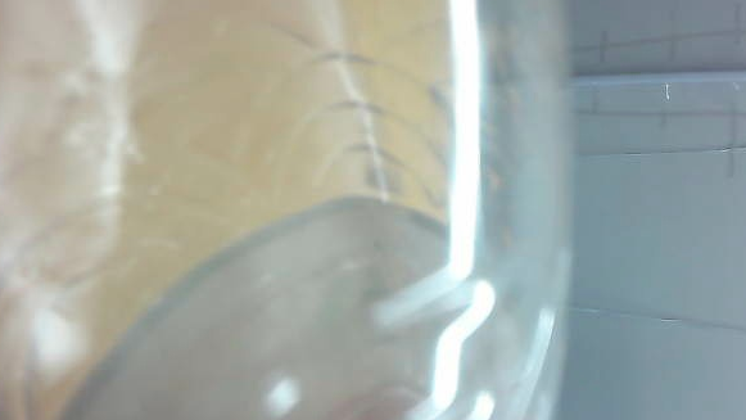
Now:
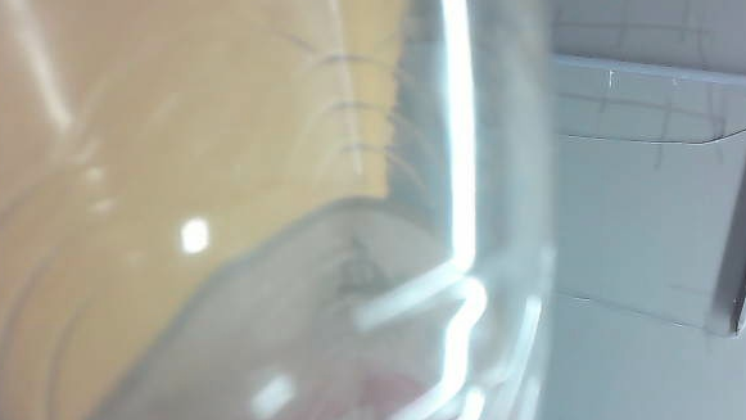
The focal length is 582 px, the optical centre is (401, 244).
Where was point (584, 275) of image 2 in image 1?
[667, 294]
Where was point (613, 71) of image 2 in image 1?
[668, 83]
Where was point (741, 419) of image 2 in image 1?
out of view
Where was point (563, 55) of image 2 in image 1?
[615, 76]
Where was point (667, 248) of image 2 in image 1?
out of view
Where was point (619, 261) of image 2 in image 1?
[703, 276]
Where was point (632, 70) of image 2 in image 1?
[688, 80]
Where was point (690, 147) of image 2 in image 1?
out of view
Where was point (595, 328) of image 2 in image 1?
[686, 349]
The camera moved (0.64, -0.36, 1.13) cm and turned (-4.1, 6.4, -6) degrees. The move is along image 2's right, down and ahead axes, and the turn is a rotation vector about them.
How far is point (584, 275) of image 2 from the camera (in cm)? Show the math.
In image 1: (667, 294)
Lens distortion: small
Corrected for the turn = (667, 294) rotated by (4.1, -6.4, 6) degrees = (587, 274)
Disparity in x = 587 - 584 = 3 px, too small to triangulate
Depth by eye ~ 157.3 cm
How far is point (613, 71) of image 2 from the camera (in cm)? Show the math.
In image 1: (668, 83)
Lens distortion: small
Corrected for the turn = (668, 83) rotated by (4.1, -6.4, 6) degrees = (614, 71)
Disparity in x = 614 - 613 = 1 px, too small to triangulate
Depth by eye ~ 147.4 cm
